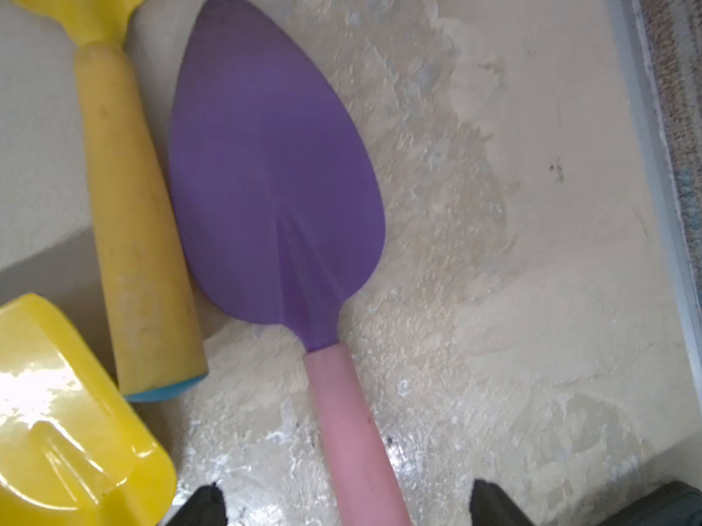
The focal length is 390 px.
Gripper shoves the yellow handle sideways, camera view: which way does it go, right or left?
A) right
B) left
B) left
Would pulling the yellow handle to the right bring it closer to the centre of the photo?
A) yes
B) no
A) yes
